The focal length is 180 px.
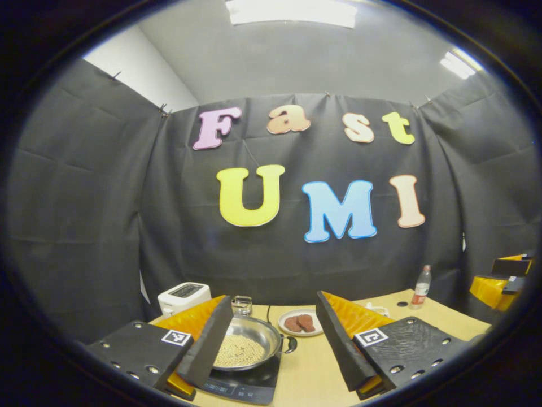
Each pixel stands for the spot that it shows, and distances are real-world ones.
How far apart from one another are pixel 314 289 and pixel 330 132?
998 millimetres

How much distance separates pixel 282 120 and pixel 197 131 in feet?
1.872

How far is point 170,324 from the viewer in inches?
3.05

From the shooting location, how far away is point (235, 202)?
0.912 meters

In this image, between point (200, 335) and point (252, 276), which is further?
point (252, 276)

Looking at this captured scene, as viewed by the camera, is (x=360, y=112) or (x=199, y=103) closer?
(x=360, y=112)

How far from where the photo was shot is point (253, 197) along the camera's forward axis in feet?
3.012

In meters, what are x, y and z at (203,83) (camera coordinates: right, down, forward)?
(-1.084, -2.183, 2.131)

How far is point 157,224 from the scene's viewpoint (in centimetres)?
90.4

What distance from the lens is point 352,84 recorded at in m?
1.936

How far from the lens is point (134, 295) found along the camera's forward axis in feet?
2.207

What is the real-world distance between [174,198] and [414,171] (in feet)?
4.829

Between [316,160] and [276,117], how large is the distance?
435 millimetres

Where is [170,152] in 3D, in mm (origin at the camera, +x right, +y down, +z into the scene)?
(-675, -389, 1041)

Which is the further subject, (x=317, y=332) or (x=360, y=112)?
(x=360, y=112)

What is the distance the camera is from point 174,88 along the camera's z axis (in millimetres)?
1812

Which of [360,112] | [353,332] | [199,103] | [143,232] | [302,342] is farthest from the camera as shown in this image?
[199,103]

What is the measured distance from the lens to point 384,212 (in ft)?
2.712

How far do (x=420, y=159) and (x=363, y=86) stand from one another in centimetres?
203.0

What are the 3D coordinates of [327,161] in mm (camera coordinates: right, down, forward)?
(304, -257, 923)

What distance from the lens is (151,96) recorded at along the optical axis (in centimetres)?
142.7

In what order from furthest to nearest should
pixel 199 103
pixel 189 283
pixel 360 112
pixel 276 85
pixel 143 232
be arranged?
pixel 199 103
pixel 276 85
pixel 360 112
pixel 143 232
pixel 189 283

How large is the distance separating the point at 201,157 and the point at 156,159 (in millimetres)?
357
